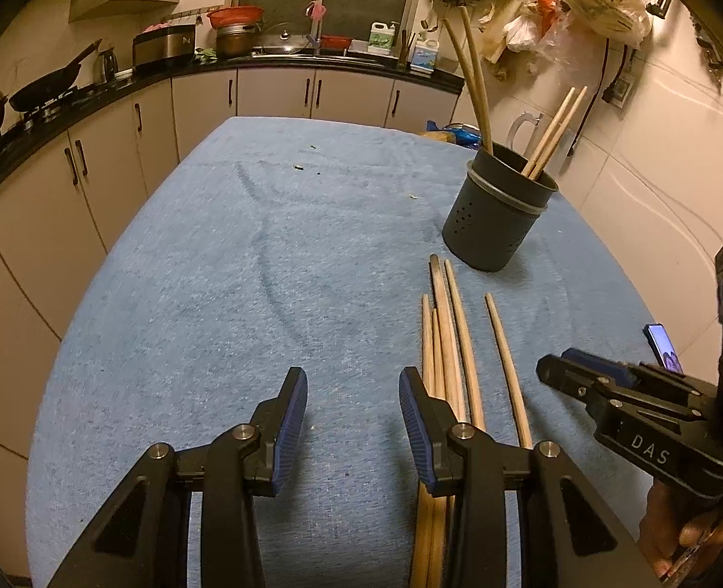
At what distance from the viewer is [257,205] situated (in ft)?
0.856

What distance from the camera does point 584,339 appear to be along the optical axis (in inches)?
8.85

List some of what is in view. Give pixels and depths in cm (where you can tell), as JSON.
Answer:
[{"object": "dark grey utensil cup", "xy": [497, 220], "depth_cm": 21.6}, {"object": "table", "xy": [175, 287], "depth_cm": 18.2}, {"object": "single chopstick", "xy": [507, 363], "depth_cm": 18.7}, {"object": "phone", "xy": [662, 349]}]

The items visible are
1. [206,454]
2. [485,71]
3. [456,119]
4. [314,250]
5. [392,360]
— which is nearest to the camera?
[206,454]

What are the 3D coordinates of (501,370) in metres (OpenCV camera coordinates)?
(0.100, 0.053, 0.187)

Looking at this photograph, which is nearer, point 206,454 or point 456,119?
point 206,454

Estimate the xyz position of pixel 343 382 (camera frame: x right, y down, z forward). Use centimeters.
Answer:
(-1.0, 5.1, 16.3)

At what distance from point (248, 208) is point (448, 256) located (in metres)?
0.191

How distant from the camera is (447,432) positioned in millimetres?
78

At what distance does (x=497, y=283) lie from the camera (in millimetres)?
250

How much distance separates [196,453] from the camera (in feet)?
0.227

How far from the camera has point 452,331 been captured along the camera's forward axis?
19.7cm

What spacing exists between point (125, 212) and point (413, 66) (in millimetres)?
1684

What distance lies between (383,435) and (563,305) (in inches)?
9.14

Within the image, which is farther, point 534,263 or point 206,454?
point 534,263

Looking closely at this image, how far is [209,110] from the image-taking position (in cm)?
108.6

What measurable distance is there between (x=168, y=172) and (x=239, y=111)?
478 millimetres

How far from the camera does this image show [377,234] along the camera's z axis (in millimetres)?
262
